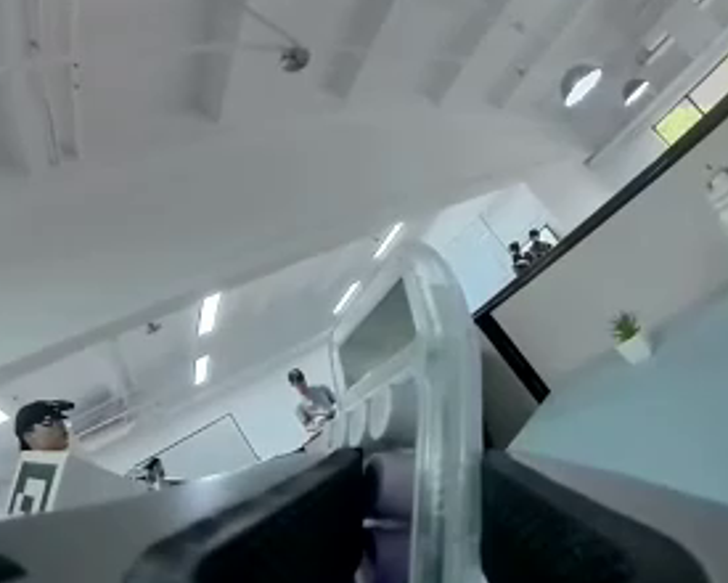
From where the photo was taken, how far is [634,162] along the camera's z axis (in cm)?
521.2

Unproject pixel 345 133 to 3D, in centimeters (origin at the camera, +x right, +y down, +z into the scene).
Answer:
(-19.7, -146.2, 356.8)

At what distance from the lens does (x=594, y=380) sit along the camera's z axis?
67.6 centimetres

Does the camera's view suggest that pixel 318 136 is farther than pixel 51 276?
Yes

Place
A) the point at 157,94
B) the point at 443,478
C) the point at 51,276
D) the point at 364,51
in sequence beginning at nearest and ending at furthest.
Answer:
the point at 443,478 < the point at 51,276 < the point at 157,94 < the point at 364,51

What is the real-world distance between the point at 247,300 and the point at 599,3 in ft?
18.402

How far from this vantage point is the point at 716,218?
500 millimetres

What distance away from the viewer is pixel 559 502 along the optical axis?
0.072 m

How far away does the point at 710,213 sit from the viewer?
0.504 metres

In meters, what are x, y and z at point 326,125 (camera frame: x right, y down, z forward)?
(-0.368, -1.514, 3.512)

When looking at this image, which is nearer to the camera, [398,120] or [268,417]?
[398,120]

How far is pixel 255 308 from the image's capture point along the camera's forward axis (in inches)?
194.47

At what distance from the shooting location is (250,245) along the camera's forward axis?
280.4 cm

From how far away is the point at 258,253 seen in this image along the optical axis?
2.802m

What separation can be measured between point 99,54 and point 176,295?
1.531 metres

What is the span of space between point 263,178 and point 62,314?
5.506 feet

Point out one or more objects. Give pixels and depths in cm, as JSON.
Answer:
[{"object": "calculator", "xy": [424, 512], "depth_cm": 9.6}]

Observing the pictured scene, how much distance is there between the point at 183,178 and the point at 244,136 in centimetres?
65.3
